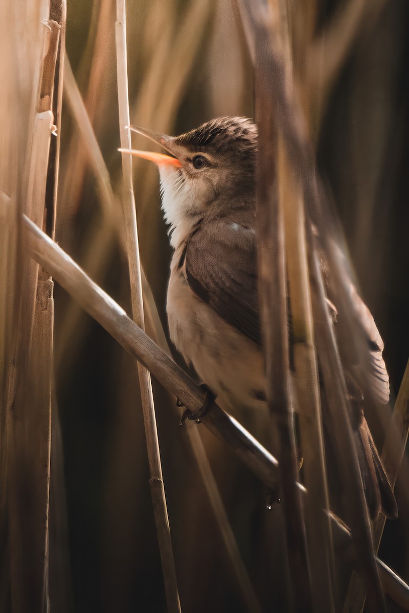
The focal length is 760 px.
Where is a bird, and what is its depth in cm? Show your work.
Pixel: (233, 282)
Endpoints: (165, 135), (371, 515)
Size in the image = sqrt((371 - 165)**2 + (515 - 135)**2) = 432 px
Real size ~ 11.8 cm
Depth = focal length * real size / size in the image = 760 * 11.8 / 432 = 20.8 cm
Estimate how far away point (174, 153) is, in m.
0.218
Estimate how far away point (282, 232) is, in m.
0.158
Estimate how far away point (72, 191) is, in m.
0.204
